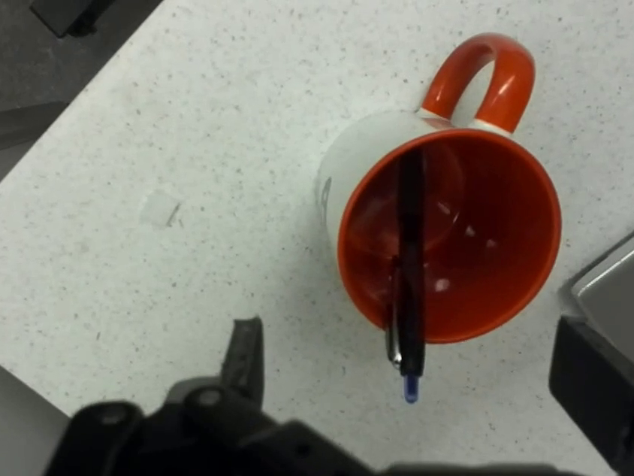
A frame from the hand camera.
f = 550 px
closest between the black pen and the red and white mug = the black pen
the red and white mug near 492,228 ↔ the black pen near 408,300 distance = 6 cm
